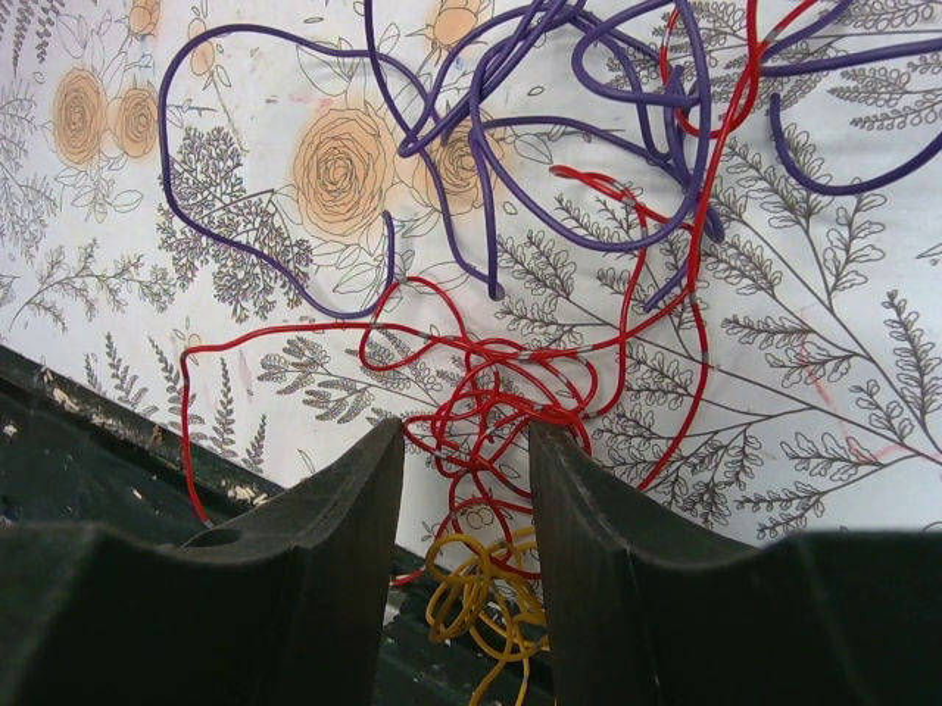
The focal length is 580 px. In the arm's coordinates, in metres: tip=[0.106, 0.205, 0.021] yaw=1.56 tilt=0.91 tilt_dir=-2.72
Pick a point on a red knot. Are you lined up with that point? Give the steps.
Red knot: at (493, 390)
Spot straight below the gripper: (487, 426)
Gap right in the image ≈ 0.003 m
Gap up in the image ≈ 0.010 m
Image right, in the arm's axes = (cos(yaw), sin(yaw)) = (cos(1.56), sin(1.56)) = (0.011, 1.000)
Image up, in the arm's axes = (-sin(yaw), cos(yaw)) = (-1.000, 0.011)
Move = gap right × image right + gap up × image up = 0.003 × (0.011, 1.000) + 0.010 × (-1.000, 0.011) = (-0.010, 0.003) m
New position = tip + move = (0.106, 0.205) + (-0.010, 0.003) = (0.096, 0.208) m
Distance to move = √((-0.010)² + 0.003²) = 0.010 m
Lined up (within 0.02 m)? 0.010 < 0.02, so yes
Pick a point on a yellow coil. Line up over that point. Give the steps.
Yellow coil: at (479, 587)
Spot straight below the gripper: (487, 426)
Gap right in the image ≈ -0.002 m
Gap up in the image ≈ -0.047 m
Image right, in the arm's axes = (cos(yaw), sin(yaw)) = (cos(1.56), sin(1.56)) = (0.011, 1.000)
Image up, in the arm's axes = (-sin(yaw), cos(yaw)) = (-1.000, 0.011)
Move = gap right × image right + gap up × image up = -0.002 × (0.011, 1.000) + (-0.047) × (-1.000, 0.011) = (0.047, -0.003) m
New position = tip + move = (0.106, 0.205) + (0.047, -0.003) = (0.153, 0.202) m
Distance to move = √(0.047² + (-0.003)²) = 0.047 m
Lined up already (within 0.02 m)? 0.047 ≥ 0.02, so no
